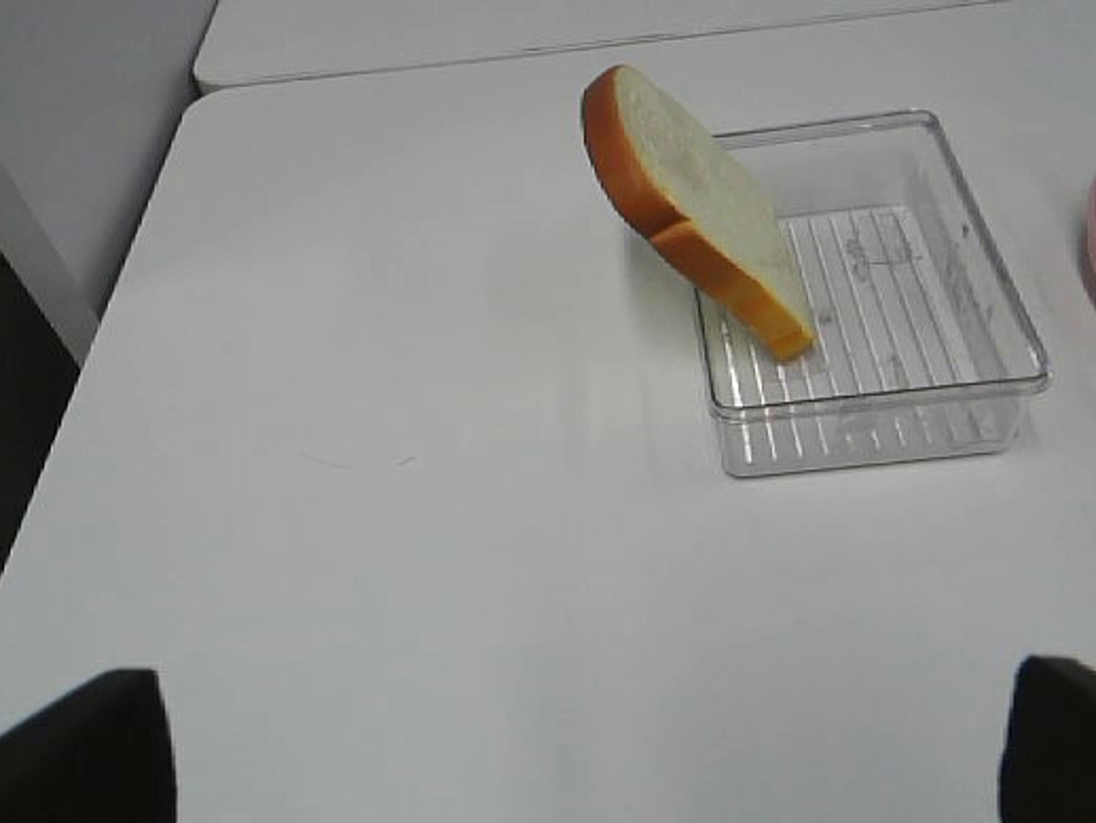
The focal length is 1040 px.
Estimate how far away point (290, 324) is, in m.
0.539
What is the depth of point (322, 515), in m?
0.457
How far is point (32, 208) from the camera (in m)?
0.529
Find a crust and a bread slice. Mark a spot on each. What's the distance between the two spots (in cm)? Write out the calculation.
Crust: at (620, 174), depth ≈ 41.8 cm
Bread slice: at (671, 180), depth ≈ 43.3 cm
Difference across the image ≈ 2.2 cm
Depth difference = 43.3 - 41.8 = 1.5 cm
Straight-line distance = √(difference across the image² + depth difference²) = √(2.2² + 1.5²) = 2.7 cm
